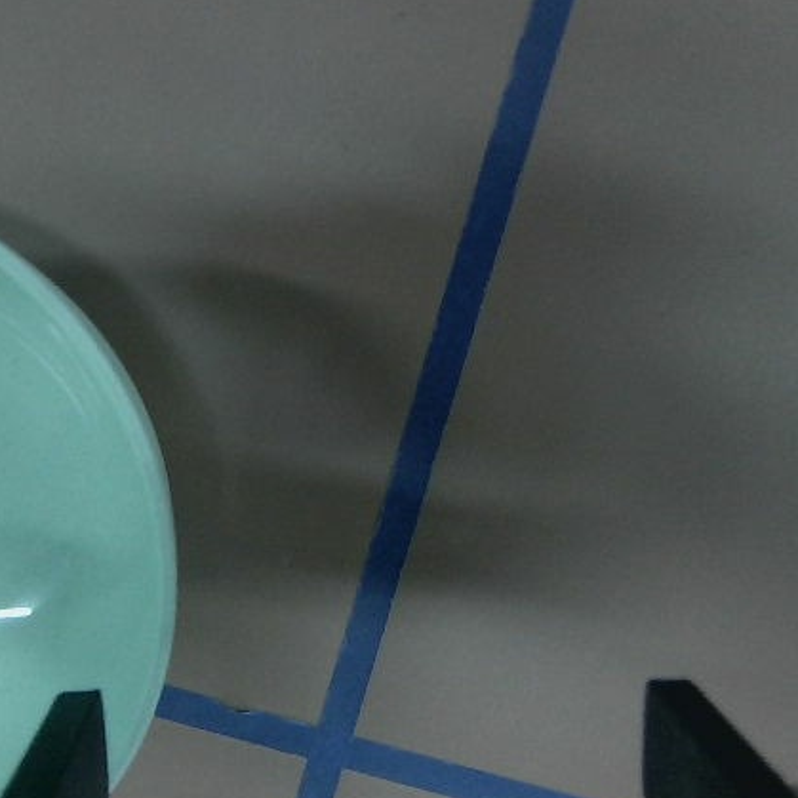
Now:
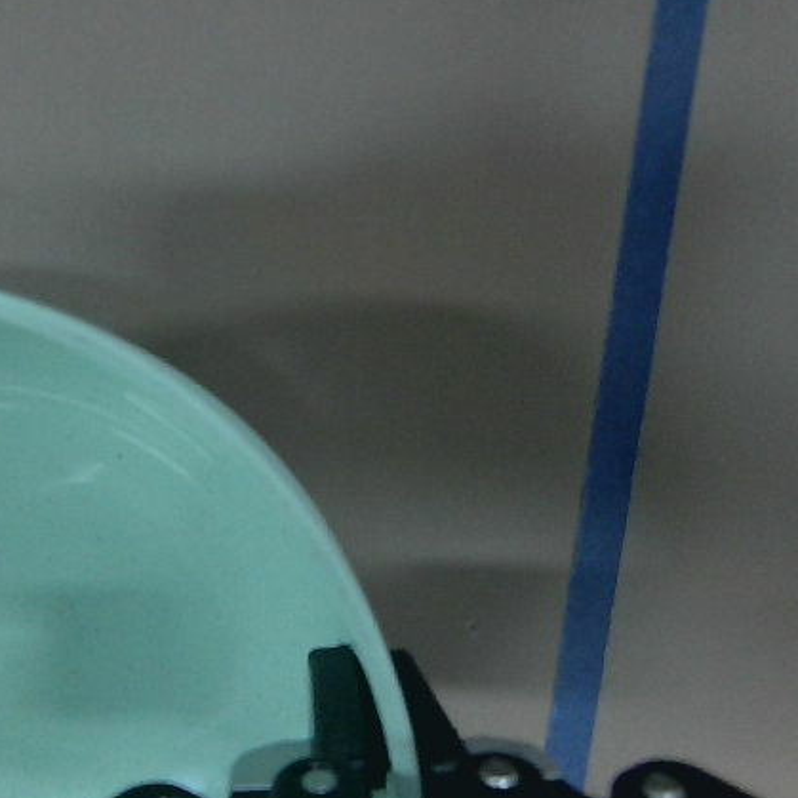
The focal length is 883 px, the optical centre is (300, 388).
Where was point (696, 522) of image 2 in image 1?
[486, 484]
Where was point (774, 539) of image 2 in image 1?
[546, 506]
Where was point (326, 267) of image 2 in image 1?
[219, 240]
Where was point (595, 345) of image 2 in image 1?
[423, 332]
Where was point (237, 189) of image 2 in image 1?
[156, 168]
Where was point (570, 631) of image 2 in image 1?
[377, 558]
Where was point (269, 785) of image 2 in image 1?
on the gripper
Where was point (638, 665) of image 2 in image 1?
[429, 593]
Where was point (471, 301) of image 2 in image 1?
[330, 283]
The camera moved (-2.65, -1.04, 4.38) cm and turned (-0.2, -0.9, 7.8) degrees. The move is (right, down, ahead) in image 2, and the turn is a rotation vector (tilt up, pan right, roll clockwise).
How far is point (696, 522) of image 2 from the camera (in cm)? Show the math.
Same point in image 1: (486, 484)
Lens distortion: small
Without the rotation = (486, 484) rotated by (0.2, 0.9, -7.8) degrees = (512, 454)
Disparity in x = 512 - 696 = -184 px
Pixels from centre = 512 - 300 = 212 px
Depth = (focal length × move right - pixels from centre × move ahead) / disparity = (883 × (-2.65) - 212 × 4.38) / (-184) = (-2339.95 - 928.56) / (-184) = -3268.51 / (-184) = 17.8 cm
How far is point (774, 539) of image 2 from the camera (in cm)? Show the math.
Same point in image 1: (546, 506)
Lens distortion: small
Without the rotation = (546, 506) rotated by (0.2, 0.9, -7.8) degrees = (574, 468)
Disparity in x = 574 - 774 = -200 px
Pixels from centre = 574 - 300 = 274 px
Depth = (focal length × move right - pixels from centre × move ahead) / disparity = (883 × (-2.65) - 274 × 4.38) / (-200) = (-2339.95 - 1200.12) / (-200) = -3540.07 / (-200) = 17.7 cm
